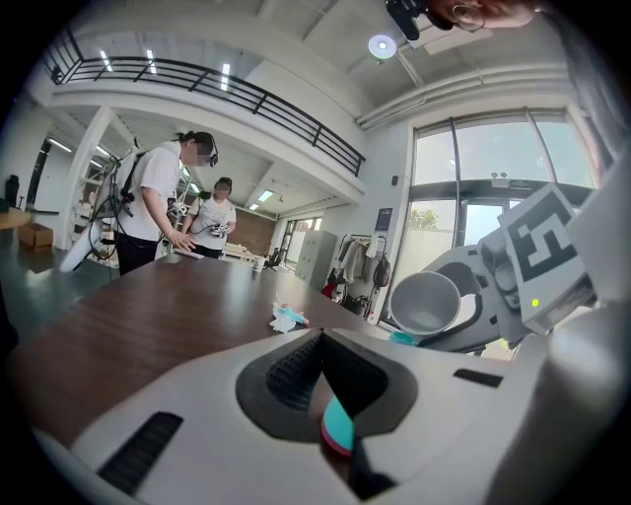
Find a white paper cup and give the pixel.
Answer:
(423, 302)

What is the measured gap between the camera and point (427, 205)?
2256 millimetres

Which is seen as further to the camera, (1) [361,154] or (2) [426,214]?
(1) [361,154]

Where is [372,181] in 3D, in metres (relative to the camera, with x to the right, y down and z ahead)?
(1.181, -1.556, 2.932)

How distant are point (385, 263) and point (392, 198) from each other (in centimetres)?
125.9

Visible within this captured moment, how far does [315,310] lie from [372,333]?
0.21m

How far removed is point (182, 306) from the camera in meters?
0.26

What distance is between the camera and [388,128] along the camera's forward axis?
2.77 meters

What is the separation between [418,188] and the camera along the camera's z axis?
2.34 metres

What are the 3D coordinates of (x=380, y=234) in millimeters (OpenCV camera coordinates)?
(1130, -354, 2561)

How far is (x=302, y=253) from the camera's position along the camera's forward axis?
3776 mm

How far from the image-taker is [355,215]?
10.329 ft

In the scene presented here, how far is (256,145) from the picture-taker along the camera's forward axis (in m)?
1.87

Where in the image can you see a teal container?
(402,339)

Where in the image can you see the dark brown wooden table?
(148, 317)

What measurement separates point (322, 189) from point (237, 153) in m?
2.08

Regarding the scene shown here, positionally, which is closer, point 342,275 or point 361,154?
point 342,275

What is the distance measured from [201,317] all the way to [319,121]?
3630 millimetres

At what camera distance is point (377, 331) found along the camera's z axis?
0.46 meters

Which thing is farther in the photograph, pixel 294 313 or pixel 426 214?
pixel 426 214
